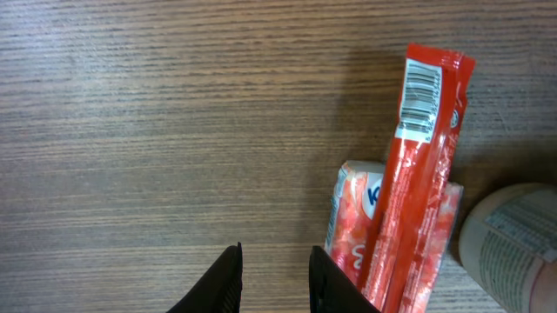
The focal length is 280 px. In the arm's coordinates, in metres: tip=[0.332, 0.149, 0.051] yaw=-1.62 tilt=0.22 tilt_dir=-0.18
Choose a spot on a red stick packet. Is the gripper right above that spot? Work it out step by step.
Red stick packet: at (432, 101)
Going straight down, the gripper lands at: (273, 195)
Gap right in the picture: about 0.064 m
Gap up in the picture: about 0.052 m
Picture right, in the arm's axes = (cos(yaw), sin(yaw)) = (cos(-1.62), sin(-1.62)) = (-0.049, -0.999)
Picture up, in the arm's axes = (-sin(yaw), cos(yaw)) = (0.999, -0.049)
Move = gap right * picture right + gap up * picture up = 0.064 * (-0.049, -0.999) + 0.052 * (0.999, -0.049) = (0.049, -0.066) m
Target = tip + move = (0.332, 0.149) + (0.049, -0.066) = (0.381, 0.083) m
Distance to move = sqrt(0.049^2 + (-0.066)^2) = 0.082 m
Lined up (within 0.02 m)? 0.082 >= 0.02, so no
